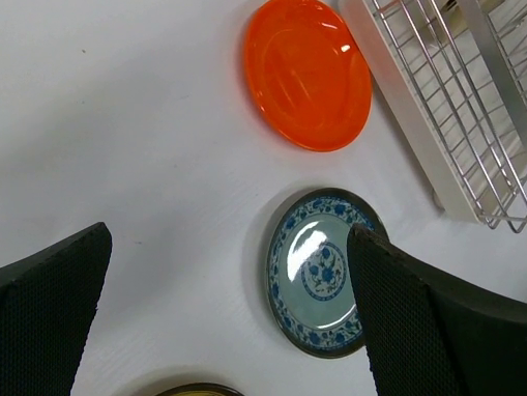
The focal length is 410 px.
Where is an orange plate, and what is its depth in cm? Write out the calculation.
Position in the image: (305, 65)
Opposite edges: (267, 2), (344, 145)
Span in the image = √((344 − 267)² + (145 − 2)²) = 162 px
Physical span ≈ 14.9 cm
Distance from the camera = focal length × physical span ÷ span in the image = 410 × 14.9 ÷ 162 = 37.7 cm
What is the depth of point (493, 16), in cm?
52.3
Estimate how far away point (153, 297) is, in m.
0.297
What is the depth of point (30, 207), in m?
0.265
